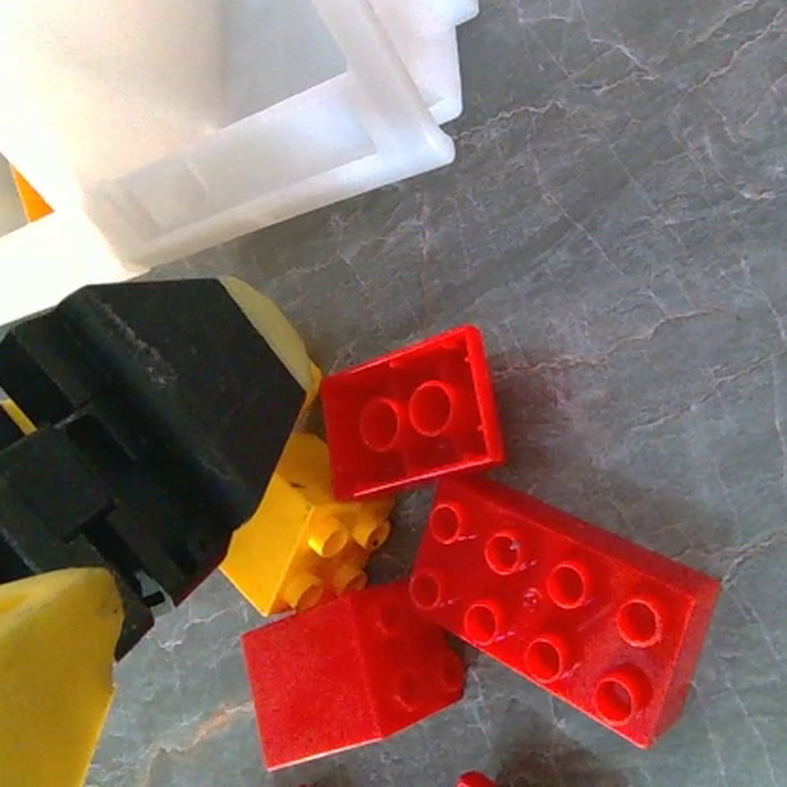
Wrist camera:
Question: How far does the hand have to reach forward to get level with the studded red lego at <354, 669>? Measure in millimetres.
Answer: 45 mm.

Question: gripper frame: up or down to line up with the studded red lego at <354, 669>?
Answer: Down.

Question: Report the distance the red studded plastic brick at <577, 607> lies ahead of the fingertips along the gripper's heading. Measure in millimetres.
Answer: 39 mm.

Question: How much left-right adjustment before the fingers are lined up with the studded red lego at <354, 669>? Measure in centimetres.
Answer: Left by 3.1 cm.

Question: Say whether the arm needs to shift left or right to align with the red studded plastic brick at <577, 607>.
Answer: Right.

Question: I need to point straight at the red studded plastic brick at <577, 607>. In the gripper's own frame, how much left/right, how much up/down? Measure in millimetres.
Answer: Right by 17 mm, down by 42 mm.

